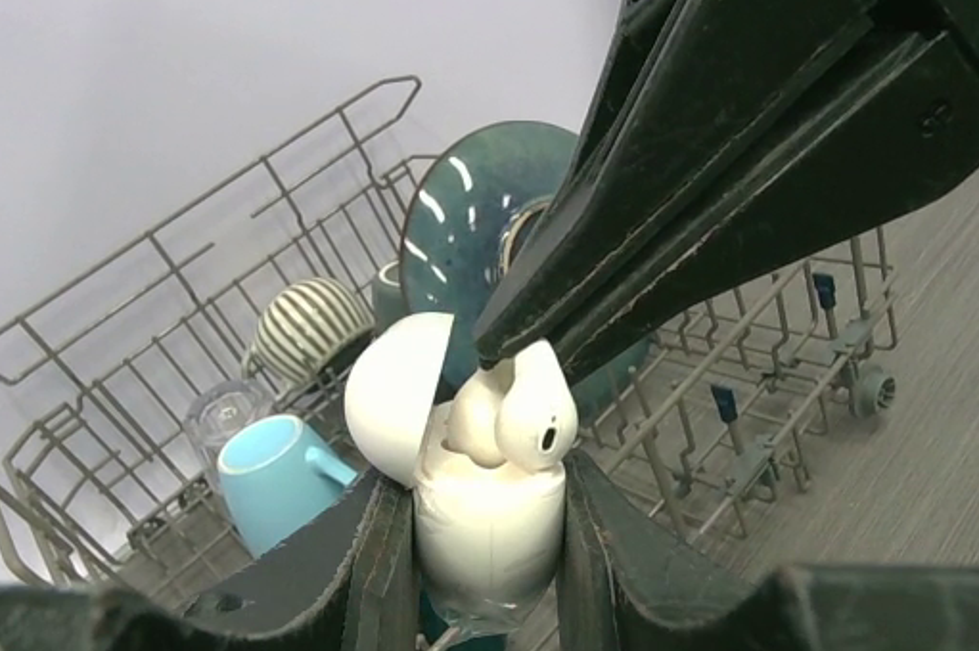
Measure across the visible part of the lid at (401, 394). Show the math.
True size ≈ 1.4 cm
Endpoints: (347, 380), (433, 402)
Size in the image = sqrt((433 - 347)^2 + (402 - 380)^2) = 89 px
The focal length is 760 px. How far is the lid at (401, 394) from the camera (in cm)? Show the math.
Depth = focal length * true size / size in the image = 760 * 1.4 / 89 = 12.0 cm
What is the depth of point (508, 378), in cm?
12.6
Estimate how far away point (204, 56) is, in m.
0.622
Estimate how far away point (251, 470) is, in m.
0.445
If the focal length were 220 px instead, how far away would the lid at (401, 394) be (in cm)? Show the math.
Depth = focal length * true size / size in the image = 220 * 1.4 / 89 = 3.5 cm
